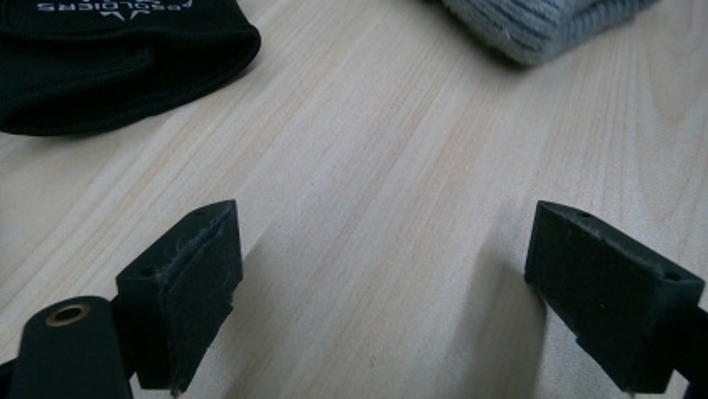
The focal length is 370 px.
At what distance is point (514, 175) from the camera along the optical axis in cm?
12.0

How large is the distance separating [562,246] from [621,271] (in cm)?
1.5

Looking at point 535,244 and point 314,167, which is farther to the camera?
point 314,167

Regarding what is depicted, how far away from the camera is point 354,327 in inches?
3.83

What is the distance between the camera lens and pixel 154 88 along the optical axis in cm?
12.5

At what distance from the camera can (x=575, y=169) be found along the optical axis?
0.121 m

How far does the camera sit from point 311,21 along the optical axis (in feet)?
0.505

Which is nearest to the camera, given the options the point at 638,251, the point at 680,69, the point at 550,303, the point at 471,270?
the point at 638,251

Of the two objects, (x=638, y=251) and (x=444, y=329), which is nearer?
(x=638, y=251)

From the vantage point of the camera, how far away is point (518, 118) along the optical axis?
13.0 cm

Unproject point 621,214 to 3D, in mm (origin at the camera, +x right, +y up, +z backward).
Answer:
(83, -5, -114)

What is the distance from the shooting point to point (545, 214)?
0.274 ft

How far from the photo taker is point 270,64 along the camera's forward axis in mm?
141

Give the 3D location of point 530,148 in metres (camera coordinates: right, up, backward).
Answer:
(0.060, 0.017, -0.125)

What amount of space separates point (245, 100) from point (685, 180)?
152 millimetres

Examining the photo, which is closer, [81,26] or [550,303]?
[550,303]

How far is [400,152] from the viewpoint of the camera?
123 millimetres

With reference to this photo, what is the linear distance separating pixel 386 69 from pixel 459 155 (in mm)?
46

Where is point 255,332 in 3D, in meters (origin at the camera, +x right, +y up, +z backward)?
(-0.026, -0.035, -0.096)

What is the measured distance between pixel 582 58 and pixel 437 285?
0.114 meters

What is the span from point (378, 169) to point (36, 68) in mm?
107

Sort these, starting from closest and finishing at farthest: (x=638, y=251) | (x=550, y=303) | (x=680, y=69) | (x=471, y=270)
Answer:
(x=638, y=251)
(x=550, y=303)
(x=471, y=270)
(x=680, y=69)

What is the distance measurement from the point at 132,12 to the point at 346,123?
87 millimetres
